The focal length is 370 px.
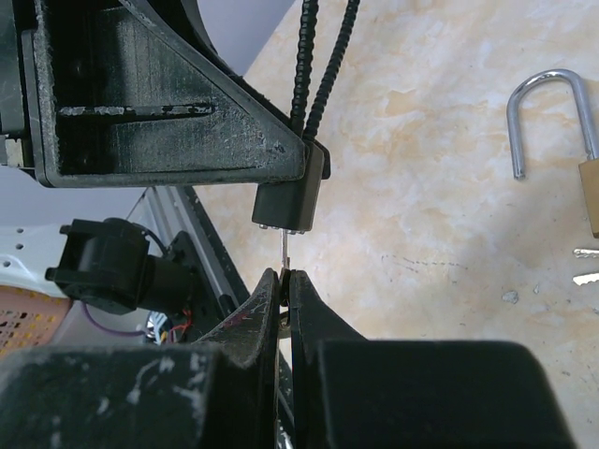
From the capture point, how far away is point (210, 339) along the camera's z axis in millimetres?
80

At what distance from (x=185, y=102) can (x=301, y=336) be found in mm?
85

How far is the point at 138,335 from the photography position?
1.676 ft

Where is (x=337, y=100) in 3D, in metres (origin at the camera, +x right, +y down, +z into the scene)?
(0.042, -0.140, 0.403)

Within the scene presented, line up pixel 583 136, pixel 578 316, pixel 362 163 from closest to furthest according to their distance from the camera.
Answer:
pixel 578 316 → pixel 583 136 → pixel 362 163

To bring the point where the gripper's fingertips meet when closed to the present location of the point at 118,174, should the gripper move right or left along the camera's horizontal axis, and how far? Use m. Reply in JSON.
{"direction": "left", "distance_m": 0.056}

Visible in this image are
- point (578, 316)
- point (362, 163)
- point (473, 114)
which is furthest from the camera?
point (362, 163)

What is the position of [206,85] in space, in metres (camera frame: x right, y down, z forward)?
(-0.030, -0.046, 0.118)

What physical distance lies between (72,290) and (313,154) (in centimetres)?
32.3

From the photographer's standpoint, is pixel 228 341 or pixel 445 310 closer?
pixel 228 341

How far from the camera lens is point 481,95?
28.5 cm

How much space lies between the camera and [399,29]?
0.376m

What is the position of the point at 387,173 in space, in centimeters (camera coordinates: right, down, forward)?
(7.8, -4.7, 32.1)

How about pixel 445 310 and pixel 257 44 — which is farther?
pixel 257 44

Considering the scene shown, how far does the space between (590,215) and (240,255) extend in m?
0.323

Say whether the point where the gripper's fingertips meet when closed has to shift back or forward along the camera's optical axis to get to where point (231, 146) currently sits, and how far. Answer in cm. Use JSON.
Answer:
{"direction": "back", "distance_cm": 3.1}

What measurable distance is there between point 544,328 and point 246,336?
0.199 metres

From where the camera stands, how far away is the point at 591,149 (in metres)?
0.214

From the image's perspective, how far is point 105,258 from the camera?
0.354 meters

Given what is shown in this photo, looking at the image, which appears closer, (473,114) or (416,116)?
(473,114)

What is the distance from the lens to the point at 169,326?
1.487 ft

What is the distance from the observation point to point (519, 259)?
0.746 feet

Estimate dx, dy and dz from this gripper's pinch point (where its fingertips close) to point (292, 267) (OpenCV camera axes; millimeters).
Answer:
(-3, 19, 211)

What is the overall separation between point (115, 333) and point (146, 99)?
1.742 ft

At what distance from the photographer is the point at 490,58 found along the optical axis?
0.291 m

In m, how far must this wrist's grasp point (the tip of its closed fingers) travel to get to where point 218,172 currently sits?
0.053

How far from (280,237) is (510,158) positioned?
223 mm
